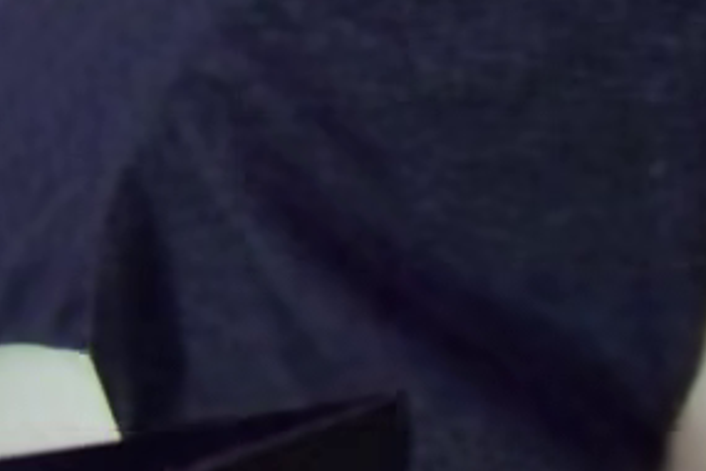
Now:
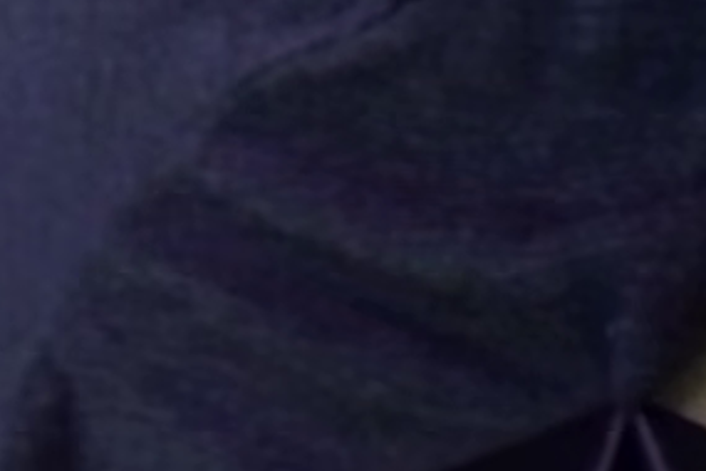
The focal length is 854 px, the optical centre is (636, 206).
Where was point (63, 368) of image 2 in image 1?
[152, 191]
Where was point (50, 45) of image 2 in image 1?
out of view
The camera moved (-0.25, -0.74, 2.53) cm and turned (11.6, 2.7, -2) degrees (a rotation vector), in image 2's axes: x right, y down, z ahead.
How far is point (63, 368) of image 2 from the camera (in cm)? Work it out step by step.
Match in image 1: (152, 191)
Lens distortion: too large to triangulate
Depth ≈ 16.5 cm
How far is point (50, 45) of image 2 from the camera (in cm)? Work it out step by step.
Match in image 1: out of view, so can't triangulate
Depth ≈ 18.4 cm
